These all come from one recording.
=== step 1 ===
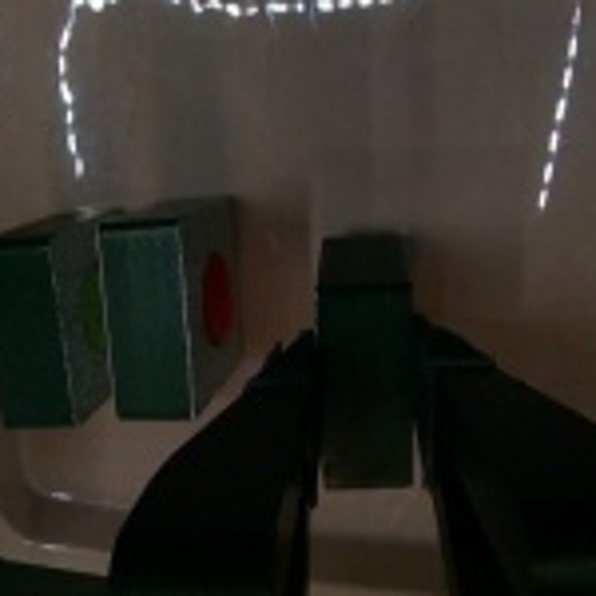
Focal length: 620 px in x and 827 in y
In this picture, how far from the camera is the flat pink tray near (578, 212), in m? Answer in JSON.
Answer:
{"result_m": 0.158}
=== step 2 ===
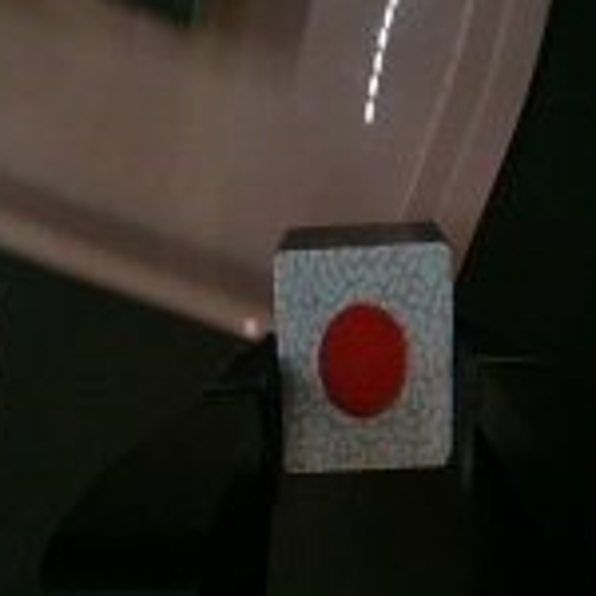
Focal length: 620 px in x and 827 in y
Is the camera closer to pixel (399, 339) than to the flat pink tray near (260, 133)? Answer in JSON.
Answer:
{"result": true}
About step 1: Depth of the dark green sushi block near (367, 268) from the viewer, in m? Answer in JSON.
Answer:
{"result_m": 0.144}
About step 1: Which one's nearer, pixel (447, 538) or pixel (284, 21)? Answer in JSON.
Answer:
{"result": "pixel (447, 538)"}
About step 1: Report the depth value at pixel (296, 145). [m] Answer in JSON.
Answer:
{"result_m": 0.169}
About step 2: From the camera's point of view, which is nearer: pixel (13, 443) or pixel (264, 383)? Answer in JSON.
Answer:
{"result": "pixel (264, 383)"}
